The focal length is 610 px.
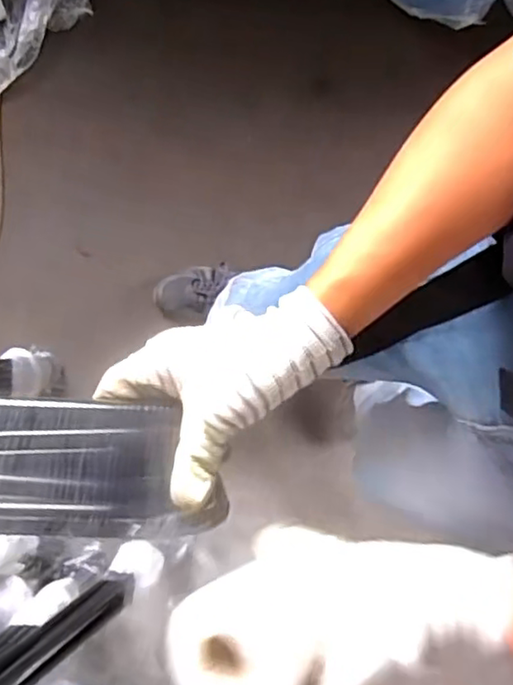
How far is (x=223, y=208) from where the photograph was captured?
1.261 meters

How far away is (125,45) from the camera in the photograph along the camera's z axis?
1304 mm

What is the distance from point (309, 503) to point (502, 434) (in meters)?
0.776

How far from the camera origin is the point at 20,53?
113.5cm

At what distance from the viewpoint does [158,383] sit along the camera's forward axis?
335mm

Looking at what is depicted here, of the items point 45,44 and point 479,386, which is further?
point 45,44

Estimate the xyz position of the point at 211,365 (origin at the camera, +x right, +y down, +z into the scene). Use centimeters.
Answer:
(-2.5, 1.0, 33.0)

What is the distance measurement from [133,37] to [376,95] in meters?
0.587

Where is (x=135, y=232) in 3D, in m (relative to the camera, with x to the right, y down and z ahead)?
(-0.242, -0.221, 1.188)

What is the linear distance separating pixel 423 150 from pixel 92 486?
0.815 ft

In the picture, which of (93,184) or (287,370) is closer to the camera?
(287,370)

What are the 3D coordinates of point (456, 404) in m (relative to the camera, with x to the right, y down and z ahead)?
(0.147, 0.041, 0.501)

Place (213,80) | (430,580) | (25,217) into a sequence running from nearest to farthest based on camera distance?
(430,580) → (25,217) → (213,80)

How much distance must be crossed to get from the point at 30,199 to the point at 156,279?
292 millimetres

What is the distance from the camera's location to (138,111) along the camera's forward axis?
1274mm

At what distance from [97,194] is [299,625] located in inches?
39.84

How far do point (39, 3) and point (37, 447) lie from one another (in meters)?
1.140

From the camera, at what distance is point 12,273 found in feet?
3.533

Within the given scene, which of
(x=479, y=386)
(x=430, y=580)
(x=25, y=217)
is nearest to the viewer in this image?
(x=430, y=580)

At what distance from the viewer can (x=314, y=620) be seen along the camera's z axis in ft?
1.129

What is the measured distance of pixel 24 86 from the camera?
3.762ft

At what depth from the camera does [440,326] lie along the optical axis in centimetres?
47.0

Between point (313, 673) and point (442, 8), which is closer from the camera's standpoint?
point (313, 673)
